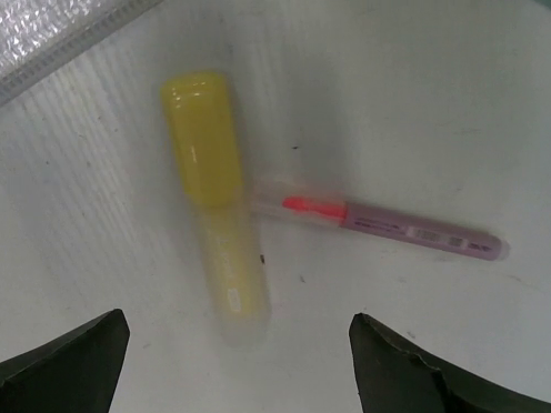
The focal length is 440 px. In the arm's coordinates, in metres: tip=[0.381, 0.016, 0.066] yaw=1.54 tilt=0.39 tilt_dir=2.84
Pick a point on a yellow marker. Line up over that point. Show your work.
Yellow marker: at (197, 104)
Where the gripper would land: (230, 265)
Gap right in the image ≈ -0.010 m
Gap up in the image ≈ 0.065 m
Image right, in the arm's axes = (cos(yaw), sin(yaw)) = (cos(1.54), sin(1.54)) = (0.031, 1.000)
Image up, in the arm's axes = (-sin(yaw), cos(yaw)) = (-1.000, 0.031)
Move = gap right × image right + gap up × image up = -0.010 × (0.031, 1.000) + 0.065 × (-1.000, 0.031) = (-0.065, -0.008) m
Goal = tip + move = (0.381, 0.016) + (-0.065, -0.008) = (0.316, 0.008) m
Length of the move = √((-0.065)² + (-0.008)²) = 0.065 m
Lined up to begin with (within 0.02 m)? 0.065 ≥ 0.02, so no
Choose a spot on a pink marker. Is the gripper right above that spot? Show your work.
Pink marker: at (276, 199)
Where the gripper would land: (230, 265)
Gap right in the image ≈ 0.020 m
Gap up in the image ≈ 0.026 m
Image right, in the arm's axes = (cos(yaw), sin(yaw)) = (cos(1.54), sin(1.54)) = (0.031, 1.000)
Image up, in the arm's axes = (-sin(yaw), cos(yaw)) = (-1.000, 0.031)
Move = gap right × image right + gap up × image up = 0.020 × (0.031, 1.000) + 0.026 × (-1.000, 0.031) = (-0.025, 0.021) m
Goal = tip + move = (0.381, 0.016) + (-0.025, 0.021) = (0.356, 0.037) m
Length of the move = √((-0.025)² + 0.021²) = 0.033 m
Lined up (within 0.02 m)? 0.033 ≥ 0.02, so no
